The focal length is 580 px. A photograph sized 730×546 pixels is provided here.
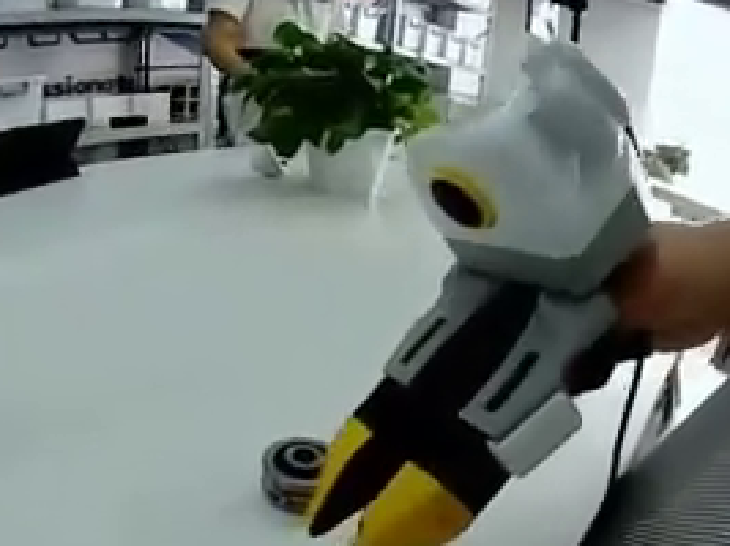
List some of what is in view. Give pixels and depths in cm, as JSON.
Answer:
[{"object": "metal wheel", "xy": [299, 468], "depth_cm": 27.5}]

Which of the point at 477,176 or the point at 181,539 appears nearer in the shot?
the point at 477,176

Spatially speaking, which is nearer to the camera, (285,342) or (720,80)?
(285,342)

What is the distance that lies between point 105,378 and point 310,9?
148.4 centimetres

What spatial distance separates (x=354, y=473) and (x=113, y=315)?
1.072ft

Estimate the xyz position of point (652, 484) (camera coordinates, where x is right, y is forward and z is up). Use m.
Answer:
(0.179, 0.304, -0.117)

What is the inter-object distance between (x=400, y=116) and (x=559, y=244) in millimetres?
809

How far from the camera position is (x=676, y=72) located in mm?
4776

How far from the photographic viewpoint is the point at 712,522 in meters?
0.213

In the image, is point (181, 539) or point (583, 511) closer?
point (181, 539)

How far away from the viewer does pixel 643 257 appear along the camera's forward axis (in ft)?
0.695

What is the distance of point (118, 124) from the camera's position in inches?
96.58

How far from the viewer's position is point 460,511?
0.181m

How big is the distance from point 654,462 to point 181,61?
10.434 feet

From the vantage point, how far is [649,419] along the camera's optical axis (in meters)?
0.429

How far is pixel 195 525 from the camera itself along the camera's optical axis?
0.820 ft

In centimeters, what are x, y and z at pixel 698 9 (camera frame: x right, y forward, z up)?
(320.3, 452.9, 277.9)

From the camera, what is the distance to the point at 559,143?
0.178 metres
